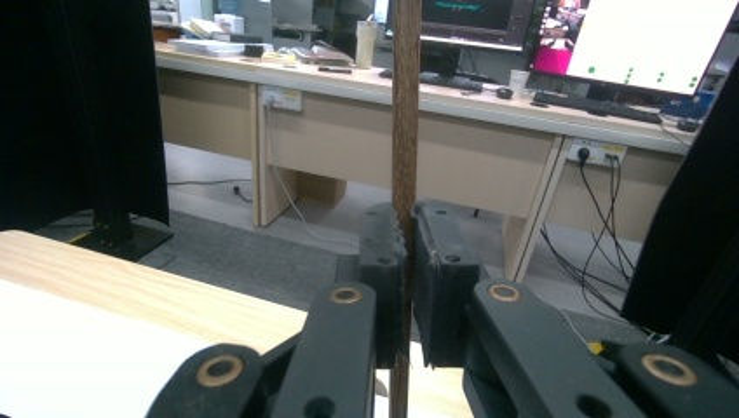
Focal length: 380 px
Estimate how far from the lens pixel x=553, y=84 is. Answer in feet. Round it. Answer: 5 feet
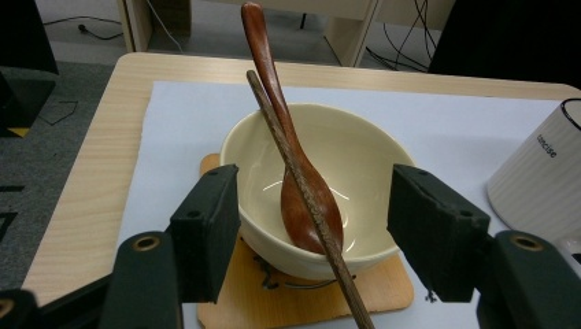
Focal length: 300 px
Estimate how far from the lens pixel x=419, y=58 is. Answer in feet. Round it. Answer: 7 feet
